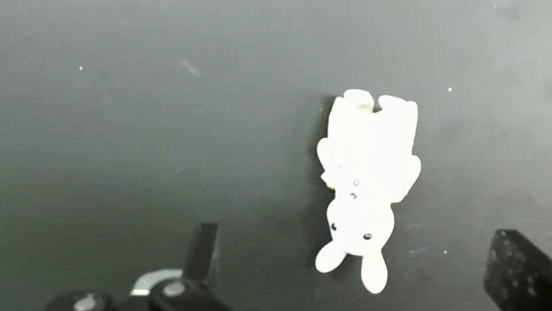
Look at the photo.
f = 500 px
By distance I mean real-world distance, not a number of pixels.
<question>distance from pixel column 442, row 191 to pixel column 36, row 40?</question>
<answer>Somewhere around 0.217 m.</answer>
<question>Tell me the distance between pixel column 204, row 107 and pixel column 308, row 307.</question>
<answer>I get 0.124 m.</answer>
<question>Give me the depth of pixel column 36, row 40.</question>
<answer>Depth: 0.236 m.</answer>
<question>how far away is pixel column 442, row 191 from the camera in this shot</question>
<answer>Estimated at 0.268 m.</answer>
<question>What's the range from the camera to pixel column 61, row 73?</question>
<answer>Approximately 0.239 m.</answer>
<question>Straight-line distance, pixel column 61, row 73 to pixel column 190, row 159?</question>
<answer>Just about 0.074 m.</answer>
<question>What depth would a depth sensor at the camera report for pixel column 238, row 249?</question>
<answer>Approximately 0.264 m.</answer>
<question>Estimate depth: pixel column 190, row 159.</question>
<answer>0.253 m.</answer>
